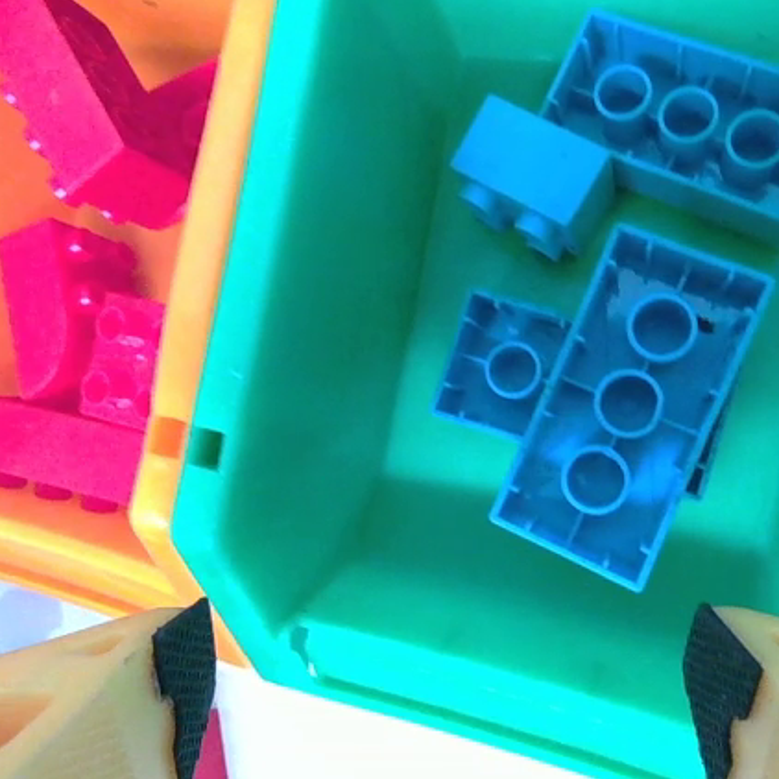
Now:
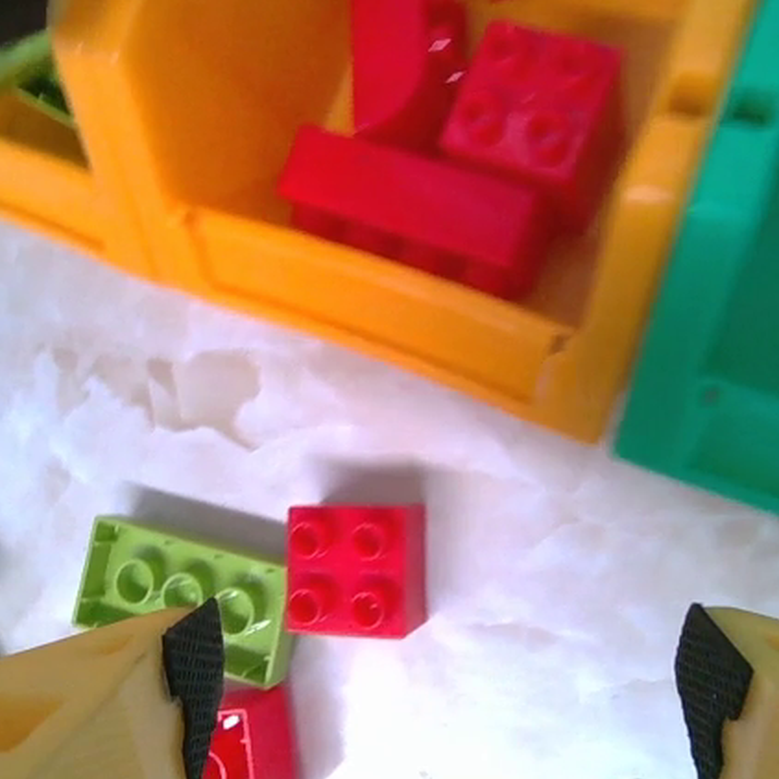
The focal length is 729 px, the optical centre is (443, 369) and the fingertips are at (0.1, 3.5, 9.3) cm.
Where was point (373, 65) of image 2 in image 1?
[27, 334]
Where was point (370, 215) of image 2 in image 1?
[44, 474]
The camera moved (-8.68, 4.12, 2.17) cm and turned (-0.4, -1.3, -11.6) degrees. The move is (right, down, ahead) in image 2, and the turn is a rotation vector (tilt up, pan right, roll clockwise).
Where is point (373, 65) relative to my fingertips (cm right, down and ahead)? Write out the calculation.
In image 1: (27, 334)
Lens distortion: small
With the camera's turn undone = (27, 334) rotated by (0.4, 1.3, 11.6) degrees = (64, 249)
Shift in x = 64 - 373 = -309 px
Pixels from centre = 64 - 443 = -379 px
Depth = (focal length * move right - pixels from centre * move ahead) / shift = (729 * (-8.68) - (-379) * 2.17) / (-309) = (-6327.72 - (-822.43)) / (-309) = -5505.29 / (-309) = 17.8 cm
Right of the camera = (x - centre x) * depth / focal length = (373 - 443) * 17.8 / 729 = -1.7 cm
Down from the camera = (y - centre y) * depth / focal length = (65 - 369) * 17.8 / 729 = -7.4 cm
From the fingertips = (right, down, depth) - fingertips = (-1.7, -7.4, 17.8) - (0.1, 3.5, 9.3) = (-1.8, -10.9, 8.5) cm
Between the fingers? no
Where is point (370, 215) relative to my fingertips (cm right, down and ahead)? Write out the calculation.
In image 1: (44, 474)
Lens distortion: small
With the camera's turn undone = (44, 474) rotated by (0.4, 1.3, 11.6) degrees = (53, 388)
Shift in x = 53 - 370 = -317 px
Pixels from centre = 53 - 443 = -390 px
Depth = (focal length * move right - pixels from centre * move ahead) / shift = (729 * (-8.68) - (-390) * 2.17) / (-317) = (-6327.72 - (-846.3)) / (-317) = -5481.42 / (-317) = 17.3 cm
Right of the camera = (x - centre x) * depth / focal length = (370 - 443) * 17.3 / 729 = -1.7 cm
Down from the camera = (y - centre y) * depth / focal length = (215 - 369) * 17.3 / 729 = -3.7 cm
From the fingertips = (right, down, depth) - fingertips = (-1.7, -3.7, 17.3) - (0.1, 3.5, 9.3) = (-1.8, -7.2, 8.0) cm
Between the fingers? no
